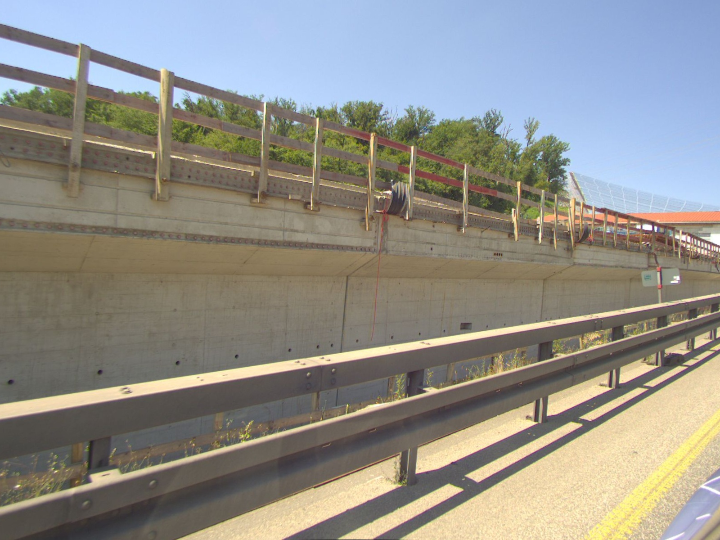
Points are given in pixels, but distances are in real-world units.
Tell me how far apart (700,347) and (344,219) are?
721 centimetres

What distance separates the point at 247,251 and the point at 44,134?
3.24 m

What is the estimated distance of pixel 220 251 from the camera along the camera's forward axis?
744 centimetres

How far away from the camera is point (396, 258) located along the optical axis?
1025 cm

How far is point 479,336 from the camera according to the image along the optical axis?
1421 cm

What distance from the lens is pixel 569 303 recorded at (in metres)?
18.7

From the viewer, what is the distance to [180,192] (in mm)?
6713

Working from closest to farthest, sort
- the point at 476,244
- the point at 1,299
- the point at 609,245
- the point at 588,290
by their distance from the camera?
the point at 1,299 → the point at 476,244 → the point at 609,245 → the point at 588,290

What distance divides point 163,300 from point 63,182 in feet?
8.44

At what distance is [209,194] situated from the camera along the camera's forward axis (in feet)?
23.0

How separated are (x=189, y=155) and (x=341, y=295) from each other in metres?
4.68

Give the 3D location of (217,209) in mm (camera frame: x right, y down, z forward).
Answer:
(-2272, -937, 7102)

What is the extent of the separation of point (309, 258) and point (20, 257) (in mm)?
4541

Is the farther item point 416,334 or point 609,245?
point 609,245

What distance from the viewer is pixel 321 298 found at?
9910 mm

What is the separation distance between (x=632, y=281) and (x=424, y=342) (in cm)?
1828

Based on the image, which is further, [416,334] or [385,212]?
[416,334]

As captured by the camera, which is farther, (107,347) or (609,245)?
(609,245)

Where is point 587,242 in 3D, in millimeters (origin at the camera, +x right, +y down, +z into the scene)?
(8757, -1030, 17227)

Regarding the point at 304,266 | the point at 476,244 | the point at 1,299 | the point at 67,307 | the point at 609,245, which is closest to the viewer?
the point at 1,299

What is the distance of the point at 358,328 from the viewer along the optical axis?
10671 millimetres

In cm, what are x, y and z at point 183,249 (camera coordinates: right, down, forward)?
(-279, -32, 702)

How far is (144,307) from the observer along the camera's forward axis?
24.4 ft
